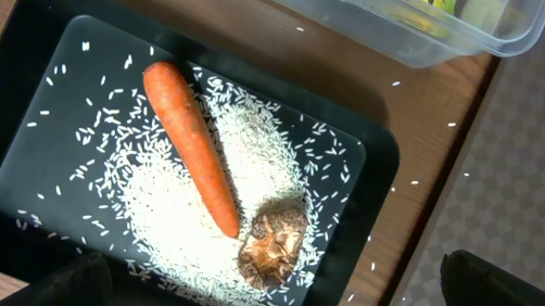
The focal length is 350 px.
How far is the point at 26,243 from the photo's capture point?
258 millimetres

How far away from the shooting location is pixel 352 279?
283 millimetres

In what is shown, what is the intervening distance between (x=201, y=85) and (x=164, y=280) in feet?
0.49

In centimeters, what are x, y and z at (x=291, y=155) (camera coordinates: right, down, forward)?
(1.5, 0.2, 27.4)

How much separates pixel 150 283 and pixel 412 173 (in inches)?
8.76

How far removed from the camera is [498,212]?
288 mm

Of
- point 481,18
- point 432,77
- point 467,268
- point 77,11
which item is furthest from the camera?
point 432,77

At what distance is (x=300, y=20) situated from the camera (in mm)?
275

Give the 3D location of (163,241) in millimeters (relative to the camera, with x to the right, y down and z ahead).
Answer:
(-82, 67, 268)

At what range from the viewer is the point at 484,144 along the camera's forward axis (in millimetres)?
286

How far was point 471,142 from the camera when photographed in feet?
0.93

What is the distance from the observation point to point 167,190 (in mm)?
267

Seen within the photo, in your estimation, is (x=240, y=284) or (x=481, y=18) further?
(x=240, y=284)

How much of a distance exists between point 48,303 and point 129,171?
0.665 ft

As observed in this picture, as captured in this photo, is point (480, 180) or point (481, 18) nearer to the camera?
point (481, 18)

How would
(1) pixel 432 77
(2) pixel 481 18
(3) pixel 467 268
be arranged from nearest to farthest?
(3) pixel 467 268, (2) pixel 481 18, (1) pixel 432 77

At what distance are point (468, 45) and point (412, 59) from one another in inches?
3.03

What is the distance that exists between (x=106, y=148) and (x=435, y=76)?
264mm

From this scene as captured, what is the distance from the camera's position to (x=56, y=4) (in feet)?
0.79

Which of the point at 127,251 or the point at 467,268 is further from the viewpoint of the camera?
the point at 127,251

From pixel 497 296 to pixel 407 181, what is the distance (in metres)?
0.22

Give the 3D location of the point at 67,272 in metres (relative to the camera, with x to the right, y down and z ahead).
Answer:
(-0.046, 0.027, 0.079)

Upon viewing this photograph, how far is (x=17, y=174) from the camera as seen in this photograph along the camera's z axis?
0.846 ft
